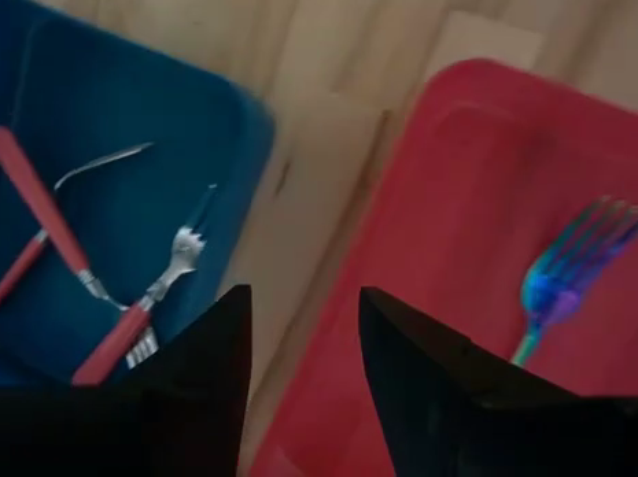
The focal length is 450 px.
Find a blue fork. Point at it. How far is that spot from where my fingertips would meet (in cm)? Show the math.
Where the fingertips would meet: pixel (317, 311), depth ≈ 11.0 cm
Blue fork: pixel (609, 222), depth ≈ 19.9 cm
Ahead = object depth - fingertip depth = 19.9 - 11.0 = 8.9 cm
Right of the fingertips ≈ 14.1 cm
Down from the fingertips ≈ -2.4 cm
Straight-line distance = sqrt(ahead^2 + right^2 + down^2) = sqrt(8.9^2 + 14.1^2 + (-2.4)^2) = 16.8 cm
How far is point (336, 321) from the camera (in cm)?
24.8
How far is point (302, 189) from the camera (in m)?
0.241
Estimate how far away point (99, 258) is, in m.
0.287
